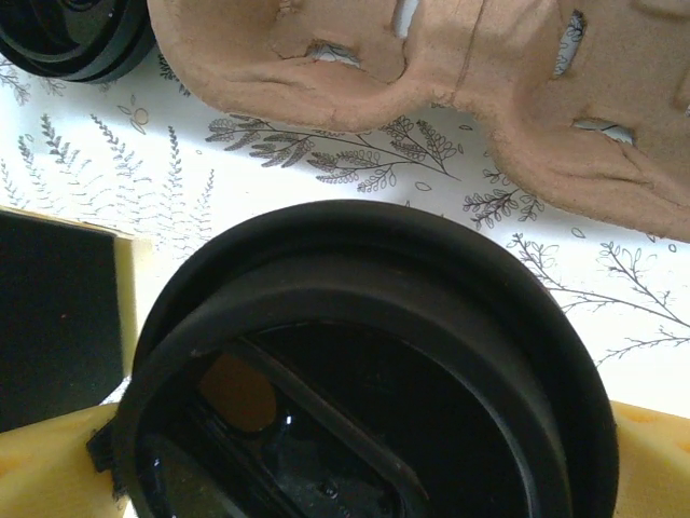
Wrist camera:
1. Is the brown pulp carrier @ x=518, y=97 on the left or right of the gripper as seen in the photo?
Right
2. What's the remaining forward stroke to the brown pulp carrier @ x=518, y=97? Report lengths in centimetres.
Around 6.6 centimetres
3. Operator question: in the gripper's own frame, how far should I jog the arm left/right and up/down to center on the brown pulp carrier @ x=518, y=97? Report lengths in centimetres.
Right: 5.1 centimetres, up: 6.2 centimetres
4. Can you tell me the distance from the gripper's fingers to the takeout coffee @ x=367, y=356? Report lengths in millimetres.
Around 29 millimetres
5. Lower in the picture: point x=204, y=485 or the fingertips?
Point x=204, y=485
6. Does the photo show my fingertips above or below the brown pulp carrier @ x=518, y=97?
Below
